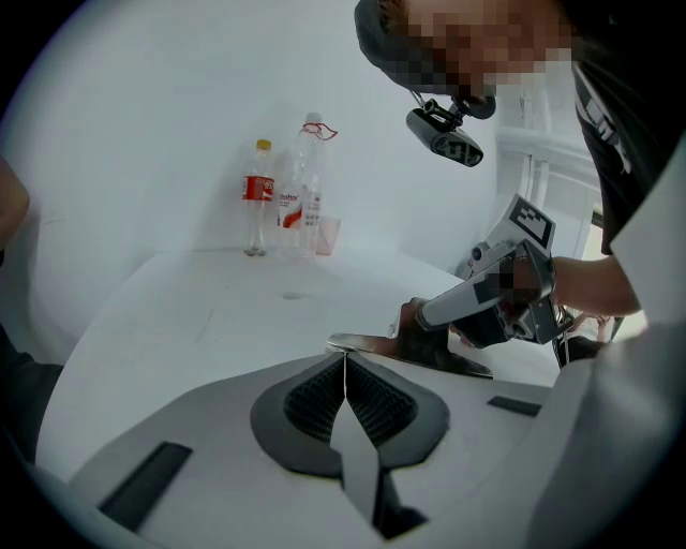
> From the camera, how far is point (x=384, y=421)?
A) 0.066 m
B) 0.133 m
A
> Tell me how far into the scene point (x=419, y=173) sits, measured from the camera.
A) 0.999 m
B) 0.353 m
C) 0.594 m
C
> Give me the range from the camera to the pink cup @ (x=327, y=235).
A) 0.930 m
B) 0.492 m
B
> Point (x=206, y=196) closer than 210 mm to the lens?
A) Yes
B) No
B
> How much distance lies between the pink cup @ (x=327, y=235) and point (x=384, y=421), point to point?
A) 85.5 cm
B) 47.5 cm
B
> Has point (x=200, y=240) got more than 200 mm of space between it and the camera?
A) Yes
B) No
A
